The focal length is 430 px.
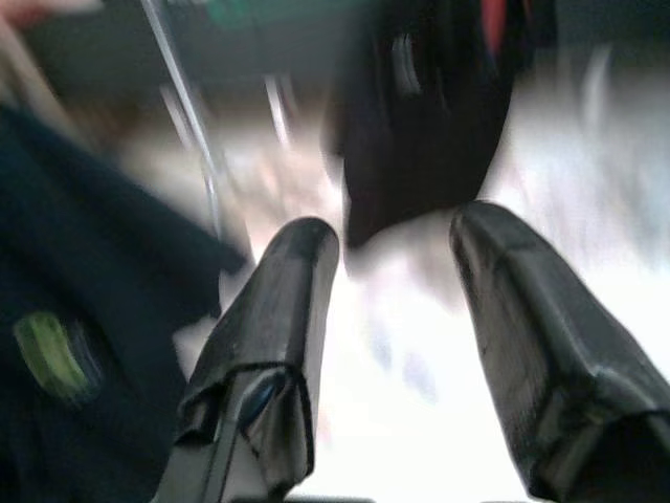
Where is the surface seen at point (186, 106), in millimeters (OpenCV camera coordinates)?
(-290, -278, 824)

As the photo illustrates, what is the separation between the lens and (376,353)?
846 mm

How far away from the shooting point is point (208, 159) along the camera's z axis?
87.1cm

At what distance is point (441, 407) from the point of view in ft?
2.53

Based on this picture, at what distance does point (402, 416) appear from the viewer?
771 millimetres

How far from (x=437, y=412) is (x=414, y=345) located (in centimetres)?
13.4

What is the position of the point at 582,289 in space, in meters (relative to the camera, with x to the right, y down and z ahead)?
(0.041, 0.007, 0.068)

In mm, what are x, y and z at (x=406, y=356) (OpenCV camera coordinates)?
(144, 216, 834)

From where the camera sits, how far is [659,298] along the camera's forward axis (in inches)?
32.79

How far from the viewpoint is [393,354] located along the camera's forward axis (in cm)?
84.0

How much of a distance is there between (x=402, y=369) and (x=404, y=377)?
0.055 ft

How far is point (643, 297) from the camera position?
83.8 centimetres

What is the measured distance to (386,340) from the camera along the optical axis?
859mm

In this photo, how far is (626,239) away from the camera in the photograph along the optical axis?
0.93 meters
